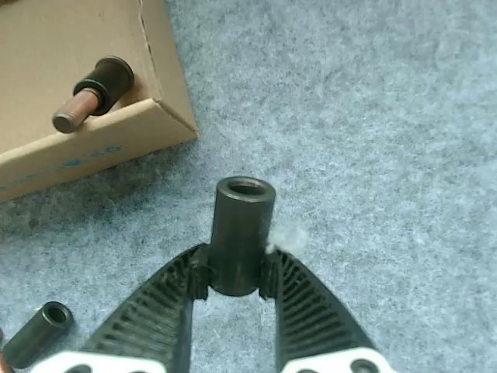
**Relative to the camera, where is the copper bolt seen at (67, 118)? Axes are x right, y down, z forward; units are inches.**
(-3.0, -1.1, 5.5)

